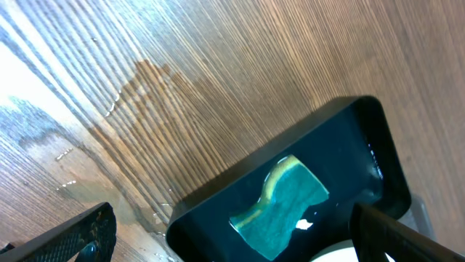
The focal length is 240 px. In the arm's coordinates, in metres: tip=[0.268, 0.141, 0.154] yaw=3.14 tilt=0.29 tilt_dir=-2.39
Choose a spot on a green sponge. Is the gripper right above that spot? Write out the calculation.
Green sponge: at (294, 190)
Spot straight below the gripper: (198, 123)
Error right in the picture ≈ 0.103 m
Error up in the picture ≈ -0.075 m
Picture right, in the arm's axes = (cos(yaw), sin(yaw)) = (cos(3.14), sin(3.14)) = (-1.000, 0.002)
Picture up, in the arm's axes = (-sin(yaw), cos(yaw)) = (-0.002, -1.000)
Move = error right × picture right + error up × picture up = 0.103 × (-1.000, 0.002) + (-0.075) × (-0.002, -1.000) = (-0.103, 0.075) m
Goal = tip + move = (0.268, 0.141) + (-0.103, 0.075) = (0.165, 0.216) m
Distance to move = √((-0.103)² + 0.075²) = 0.127 m
Lined up (within 0.02 m)? 0.127 ≥ 0.02, so no
